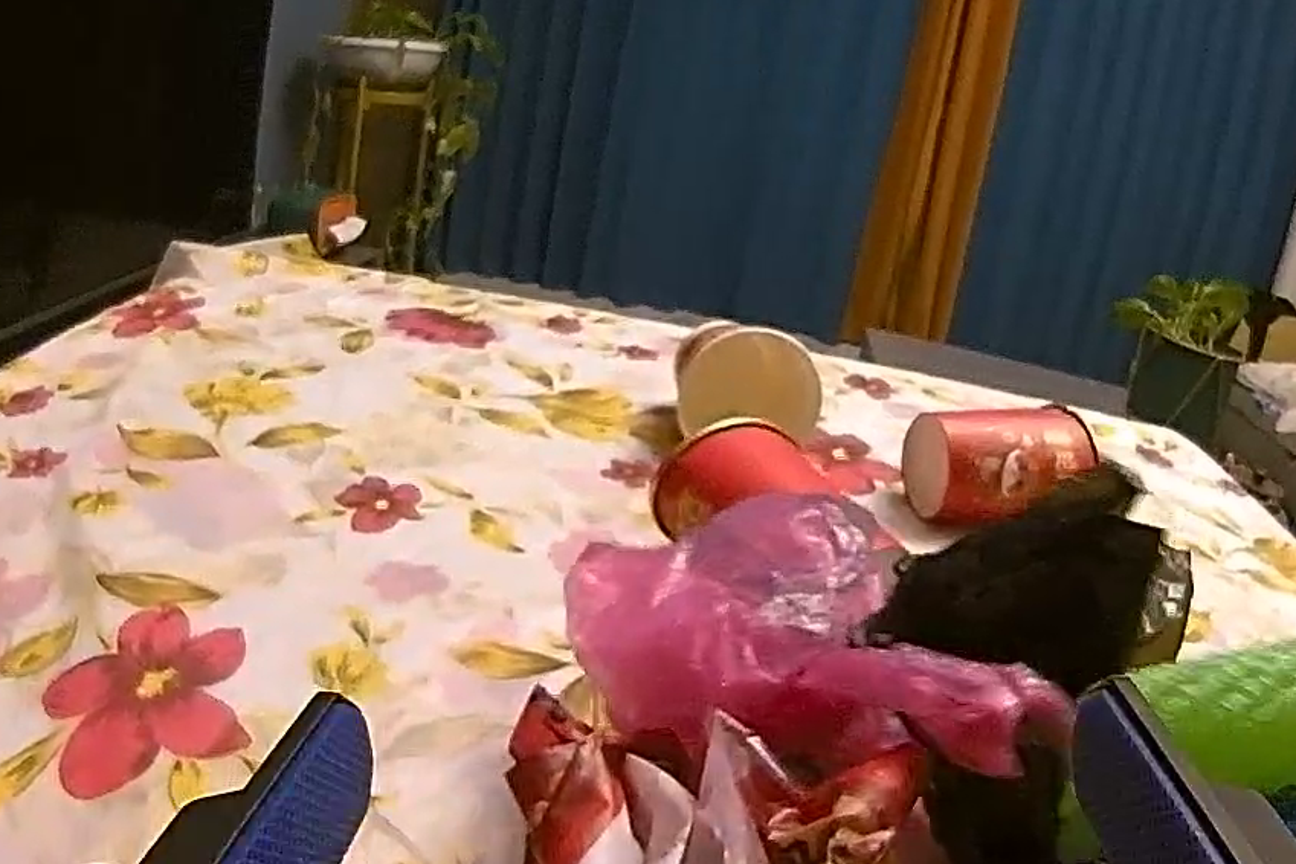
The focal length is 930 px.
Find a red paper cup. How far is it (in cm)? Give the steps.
Pixel: (976, 466)
Edge pixels: (902, 472), (1100, 457)
Size in pixels = √((1100 − 902)² + (472 − 457)²) = 199 px
Actual size ≈ 9.9 cm
Depth = focal length × actual size / size in pixels = 930 × 9.9 / 199 = 46.3 cm
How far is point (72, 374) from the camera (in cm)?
41.2
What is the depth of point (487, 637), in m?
0.30
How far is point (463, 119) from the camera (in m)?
2.21
